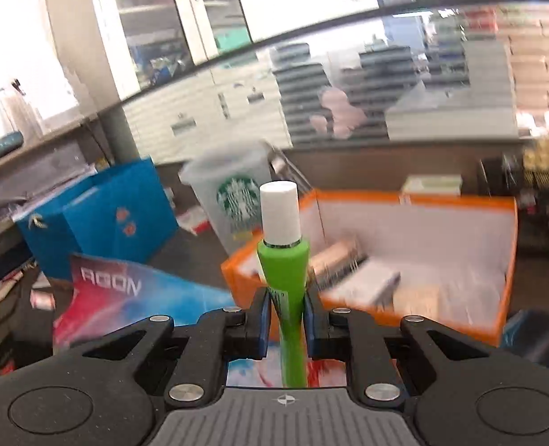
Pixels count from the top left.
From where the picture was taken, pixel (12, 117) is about 81.7 cm away.
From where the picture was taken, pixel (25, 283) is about 74.6 cm away.
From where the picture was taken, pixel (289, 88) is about 55.9 cm away.
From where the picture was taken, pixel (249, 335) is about 9.0 cm away.
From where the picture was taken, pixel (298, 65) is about 52.6 cm away.
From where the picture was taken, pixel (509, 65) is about 33.7 cm away.
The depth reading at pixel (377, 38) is 42.8 cm.
